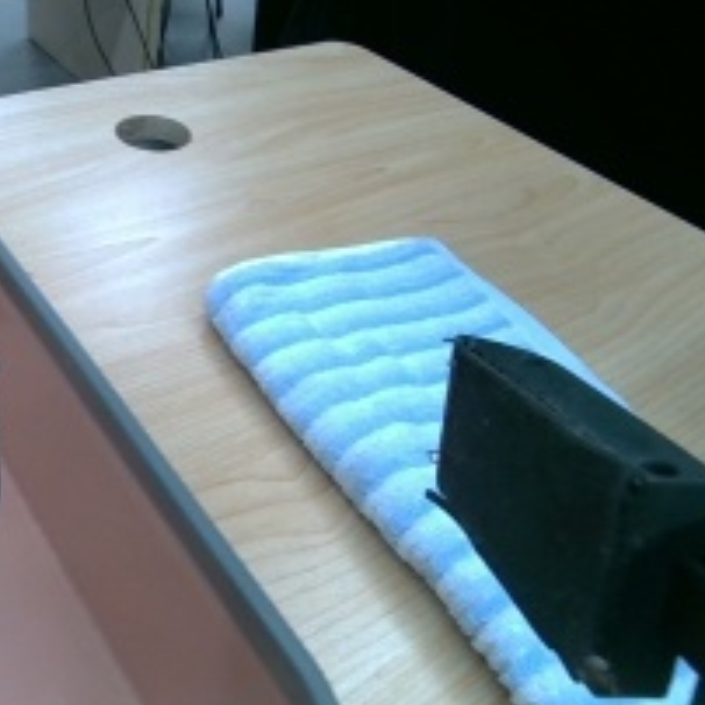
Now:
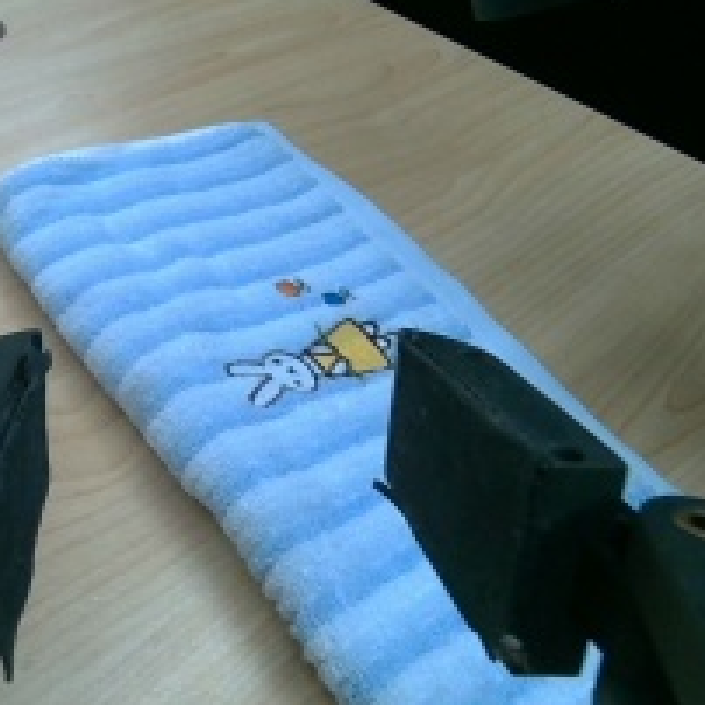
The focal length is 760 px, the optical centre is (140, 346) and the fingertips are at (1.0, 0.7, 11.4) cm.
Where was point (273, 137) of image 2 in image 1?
[445, 254]
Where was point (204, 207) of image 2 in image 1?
[391, 312]
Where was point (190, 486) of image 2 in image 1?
[405, 551]
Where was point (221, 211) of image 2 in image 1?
[406, 317]
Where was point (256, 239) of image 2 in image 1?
[437, 344]
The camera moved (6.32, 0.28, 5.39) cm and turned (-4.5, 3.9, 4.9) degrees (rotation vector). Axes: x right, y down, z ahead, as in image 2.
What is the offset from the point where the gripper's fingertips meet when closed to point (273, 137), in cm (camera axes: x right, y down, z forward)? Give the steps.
Same point in image 1: (445, 254)
Lens distortion: small
Without the rotation = (445, 254) rotated by (4.5, -3.9, -4.9) degrees = (379, 172)
Shift in x = 379 - 273 = 106 px
Pixels from centre = 379 - 140 = 239 px
Depth = (focal length * move right - pixels from centre * move ahead) / shift = (760 * 6.32 - 239 * 5.39) / 106 = (4803.2 - 1288.21) / 106 = 3514.99 / 106 = 33.2 cm
Right of the camera = (x - centre x) * depth / focal length = (273 - 140) * 33.2 / 760 = 5.8 cm
Down from the camera = (y - centre y) * depth / focal length = (137 - 346) * 33.2 / 760 = -9.1 cm
From the fingertips = (right, down, depth) - fingertips = (5.8, -9.1, 33.2) - (1.0, 0.7, 11.4) = (4.8, -9.8, 21.8) cm
Between the fingers? no
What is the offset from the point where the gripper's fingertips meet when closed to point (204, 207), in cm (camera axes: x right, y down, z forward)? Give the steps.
Same point in image 1: (391, 312)
Lens distortion: small
Without the rotation = (391, 312) rotated by (4.5, -3.9, -4.9) degrees = (330, 234)
Shift in x = 330 - 204 = 126 px
Pixels from centre = 330 - 140 = 190 px
Depth = (focal length * move right - pixels from centre * move ahead) / shift = (760 * 6.32 - 190 * 5.39) / 126 = (4803.2 - 1024.1) / 126 = 3779.1 / 126 = 30.0 cm
Right of the camera = (x - centre x) * depth / focal length = (204 - 140) * 30.0 / 760 = 2.5 cm
Down from the camera = (y - centre y) * depth / focal length = (207 - 346) * 30.0 / 760 = -5.5 cm
From the fingertips = (right, down, depth) - fingertips = (2.5, -5.5, 30.0) - (1.0, 0.7, 11.4) = (1.5, -6.2, 18.6) cm
Between the fingers? no
